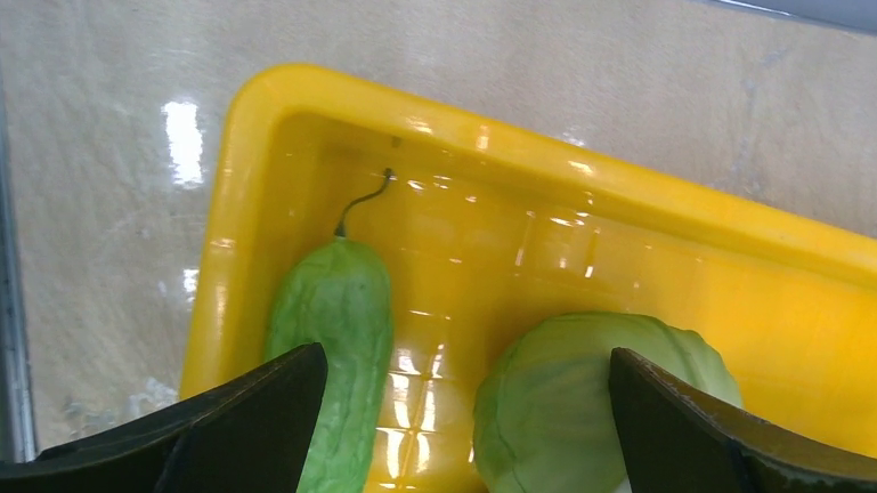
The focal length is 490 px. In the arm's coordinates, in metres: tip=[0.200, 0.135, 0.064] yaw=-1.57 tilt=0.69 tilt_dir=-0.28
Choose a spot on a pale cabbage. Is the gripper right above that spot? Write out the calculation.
Pale cabbage: at (593, 434)
Where the gripper would land: (439, 309)
Error right in the image ≈ 0.034 m
Error up in the image ≈ -0.019 m
Image right, in the arm's axes = (cos(yaw), sin(yaw)) = (cos(-1.57), sin(-1.57)) = (0.001, -1.000)
Image up, in the arm's axes = (-sin(yaw), cos(yaw)) = (1.000, 0.001)
Move = error right × image right + error up × image up = 0.034 × (0.001, -1.000) + (-0.019) × (1.000, 0.001) = (-0.019, -0.034) m
New position = tip + move = (0.200, 0.135) + (-0.019, -0.034) = (0.181, 0.101) m
Distance to move = √((-0.019)² + (-0.034)²) = 0.039 m
Lined up (within 0.02 m)? 0.039 ≥ 0.02, so no
